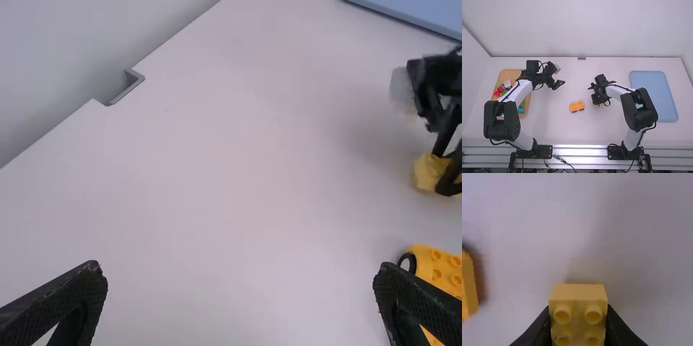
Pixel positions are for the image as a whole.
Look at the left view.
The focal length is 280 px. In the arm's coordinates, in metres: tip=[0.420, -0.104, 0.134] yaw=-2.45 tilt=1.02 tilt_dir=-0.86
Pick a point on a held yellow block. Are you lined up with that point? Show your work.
Held yellow block: pixel (430, 171)
Going straight down, the gripper lands at: (247, 322)
Error right in the image ~ 0.187 m
Error up in the image ~ 0.130 m
Image right, in the arm's axes = (cos(yaw), sin(yaw)) = (cos(-2.45), sin(-2.45)) = (-0.770, -0.638)
Image up, in the arm's axes = (-sin(yaw), cos(yaw)) = (0.638, -0.770)
Move = error right * image right + error up * image up = 0.187 * (-0.770, -0.638) + 0.130 * (0.638, -0.770) = (-0.061, -0.219) m
Target = tip + move = (0.420, -0.104) + (-0.061, -0.219) = (0.359, -0.323) m
Distance to move = sqrt((-0.061)**2 + (-0.219)**2) = 0.227 m
Lined up (within 0.02 m)? 0.227 >= 0.02, so no
